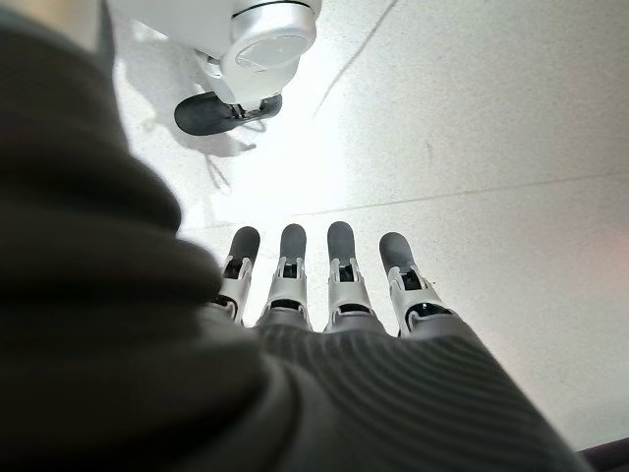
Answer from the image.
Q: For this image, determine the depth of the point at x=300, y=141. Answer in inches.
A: about 20.7 in
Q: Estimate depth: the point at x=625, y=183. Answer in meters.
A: about 0.633 m
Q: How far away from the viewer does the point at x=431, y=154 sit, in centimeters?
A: about 57.6 cm
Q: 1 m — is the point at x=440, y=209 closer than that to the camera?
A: yes
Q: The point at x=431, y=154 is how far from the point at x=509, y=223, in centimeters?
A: about 24.7 cm
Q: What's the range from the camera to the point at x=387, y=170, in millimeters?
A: about 570 mm
